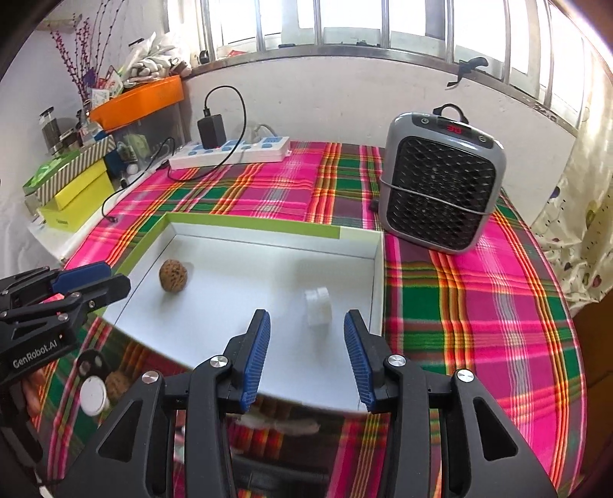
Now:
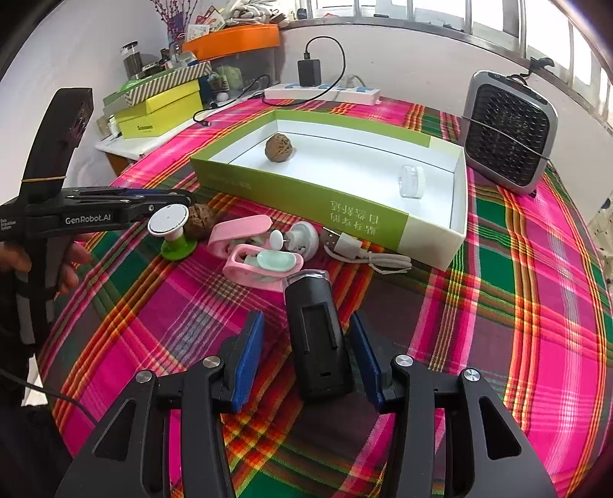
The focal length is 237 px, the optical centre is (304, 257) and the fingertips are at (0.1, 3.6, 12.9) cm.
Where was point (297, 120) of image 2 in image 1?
[193, 222]
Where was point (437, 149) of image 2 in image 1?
[350, 239]
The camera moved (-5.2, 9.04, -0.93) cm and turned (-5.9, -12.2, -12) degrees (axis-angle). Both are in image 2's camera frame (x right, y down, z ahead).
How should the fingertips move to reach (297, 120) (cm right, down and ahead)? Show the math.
Same point in image 1: (193, 222)
Lens distortion: too large to triangulate
Estimated depth: about 26.7 cm
Right of the camera: about -0.9 cm
Down from the camera: about -17.5 cm
From the fingertips = (right, down, depth) - fingertips = (-0.9, -17.5, 26.7) - (0.1, 3.6, 12.9) = (-1.0, -21.1, 13.8) cm
If I closed now, would that point be between the fingertips? no
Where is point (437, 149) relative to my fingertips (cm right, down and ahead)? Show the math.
Same point in image 1: (350, 239)
Lens distortion: too large to triangulate
Estimated depth: about 19.9 cm
Right of the camera: about 13.8 cm
Down from the camera: about -11.2 cm
From the fingertips = (right, down, depth) - fingertips = (13.8, -11.2, 19.9) - (0.1, 3.6, 12.9) = (13.7, -14.8, 7.0) cm
If I closed now, would that point be between the fingertips? no
